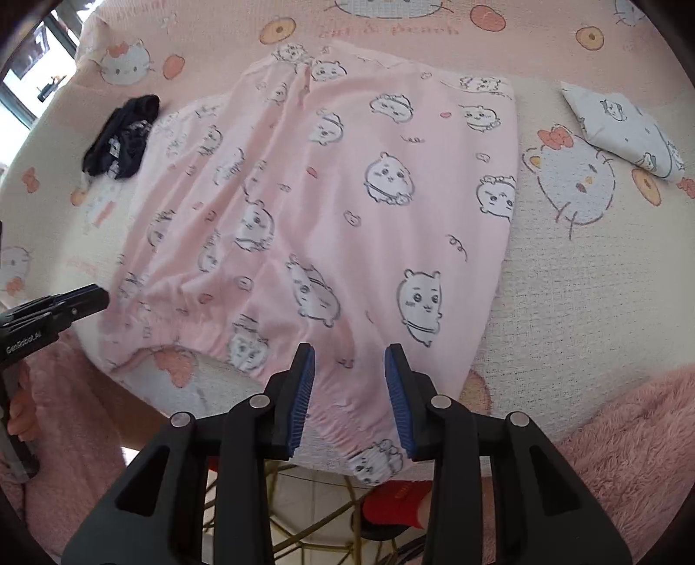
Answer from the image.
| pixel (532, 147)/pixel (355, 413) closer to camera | Pixel (355, 413). |
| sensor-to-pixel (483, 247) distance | 5.8 inches. |
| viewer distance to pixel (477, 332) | 5.3 inches. |
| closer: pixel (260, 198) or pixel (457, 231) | Pixel (457, 231). |
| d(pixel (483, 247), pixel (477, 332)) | 2.0 inches. |
